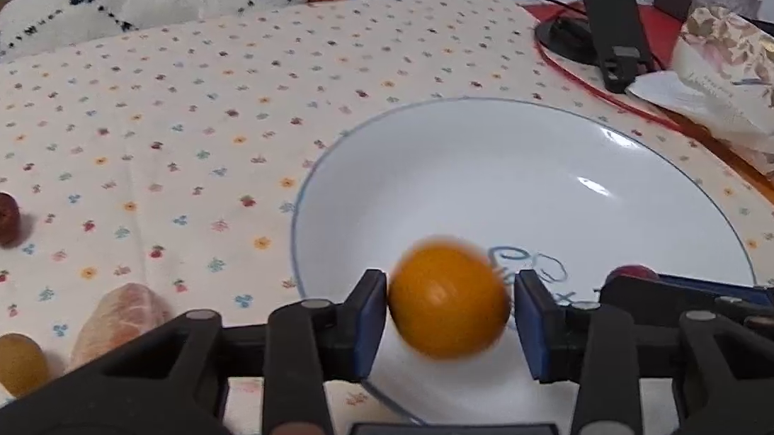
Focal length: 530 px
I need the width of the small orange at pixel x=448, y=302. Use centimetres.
3.1cm.
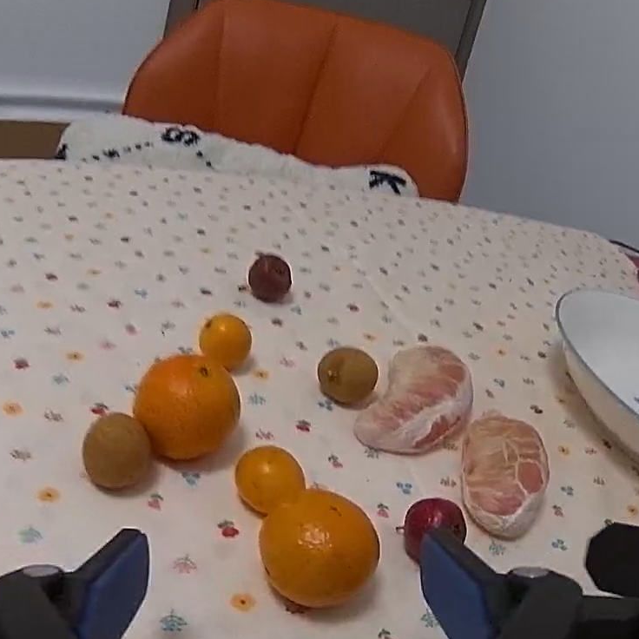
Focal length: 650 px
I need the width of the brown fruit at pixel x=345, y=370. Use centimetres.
2.8cm.
